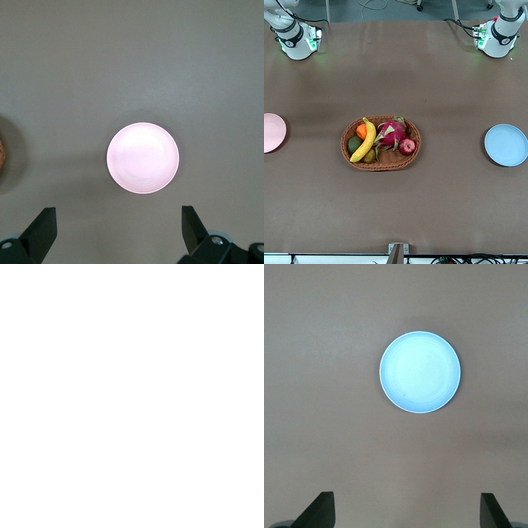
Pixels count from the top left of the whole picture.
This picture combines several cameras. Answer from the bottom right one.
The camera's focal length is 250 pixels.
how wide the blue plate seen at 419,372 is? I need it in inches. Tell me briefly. 7.9 inches, roughly.
